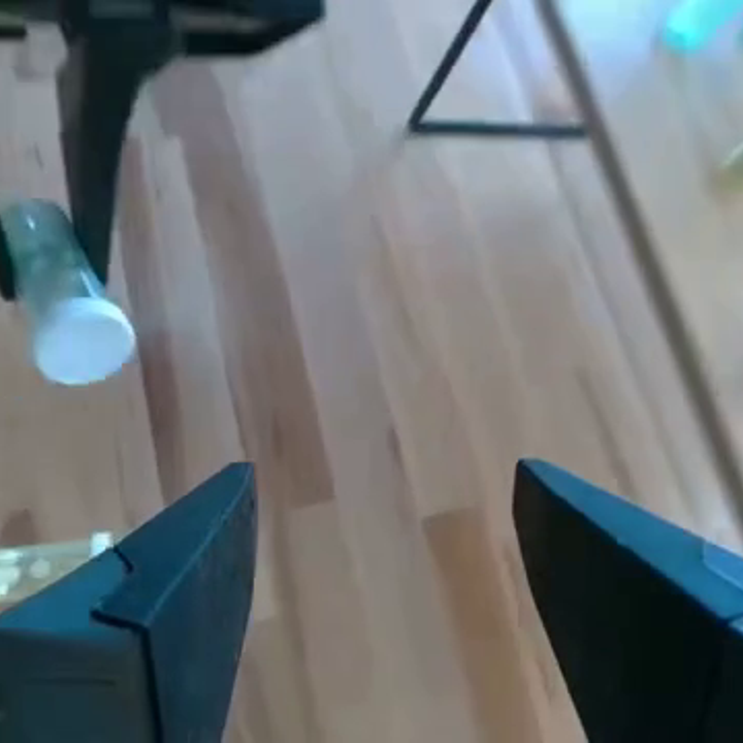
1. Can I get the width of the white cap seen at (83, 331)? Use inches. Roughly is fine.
Approximately 1 in
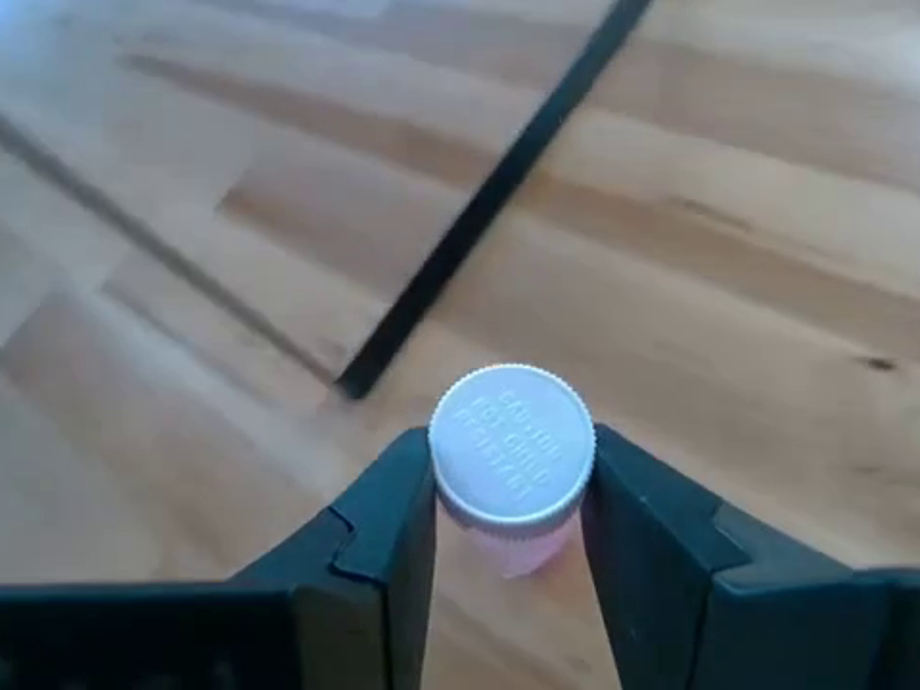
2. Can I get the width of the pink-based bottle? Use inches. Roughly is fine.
Approximately 1 in
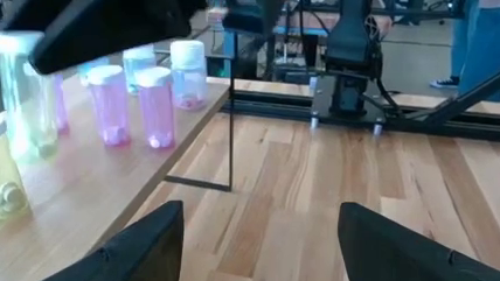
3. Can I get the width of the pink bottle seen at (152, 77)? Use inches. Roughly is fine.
Approximately 1 in
